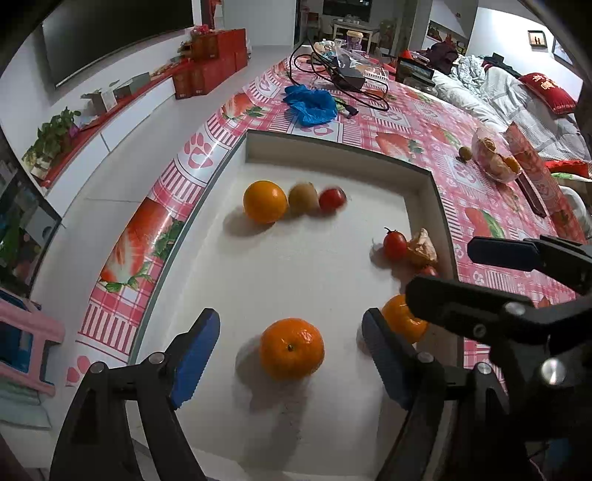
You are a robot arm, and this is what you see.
Operator: Need the camera-distance difference: pixel (230,167) minus pixel (336,402).
Robot: About 7.5 centimeters.
Operator: How far is the red tomato seen at (332,199) to pixel (443,320)?
Robot: About 14.6 centimeters.
